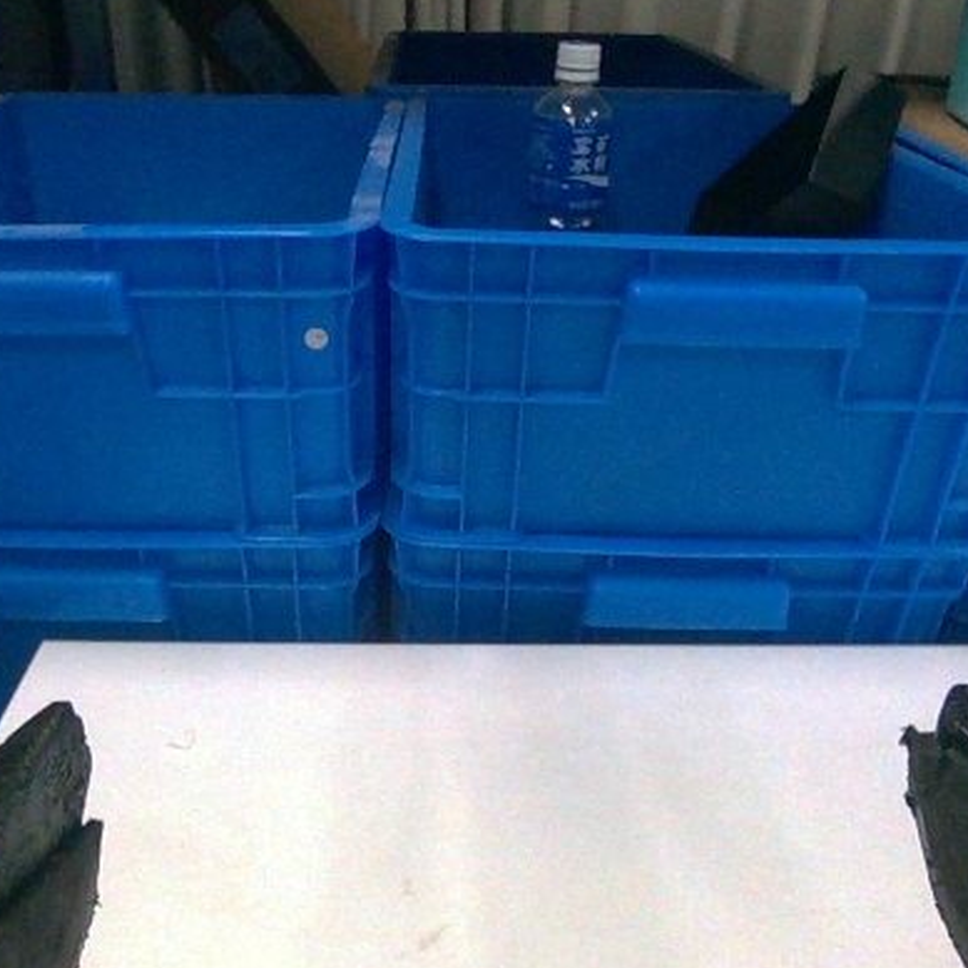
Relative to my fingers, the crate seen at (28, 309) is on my left.
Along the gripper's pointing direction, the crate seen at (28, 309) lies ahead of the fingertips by 33.7 cm.
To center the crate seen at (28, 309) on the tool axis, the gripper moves 17.3 cm to the left and 7.3 cm down.
